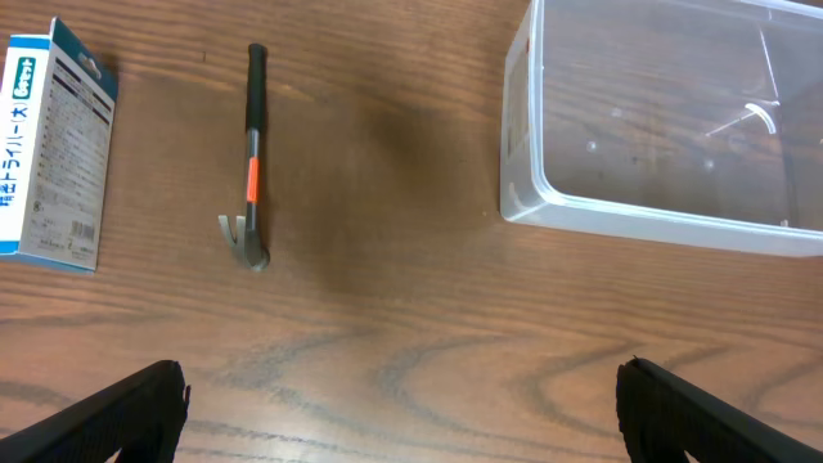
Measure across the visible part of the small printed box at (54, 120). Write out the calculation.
Physical size: about 14.9 cm
Edge pixels: (38, 262), (66, 27)
Size in pixels = sqrt((66 - 38)^2 + (262 - 27)^2) = 237 px
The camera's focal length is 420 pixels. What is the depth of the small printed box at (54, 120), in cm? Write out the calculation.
Distance = focal length * physical size / size in pixels = 420 * 14.9 / 237 = 26.4 cm
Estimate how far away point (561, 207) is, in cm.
26.2
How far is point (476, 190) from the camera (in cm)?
35.2
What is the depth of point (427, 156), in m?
0.352
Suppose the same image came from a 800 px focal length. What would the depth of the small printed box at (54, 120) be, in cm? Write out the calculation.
Distance = focal length * physical size / size in pixels = 800 * 14.9 / 237 = 50.3 cm
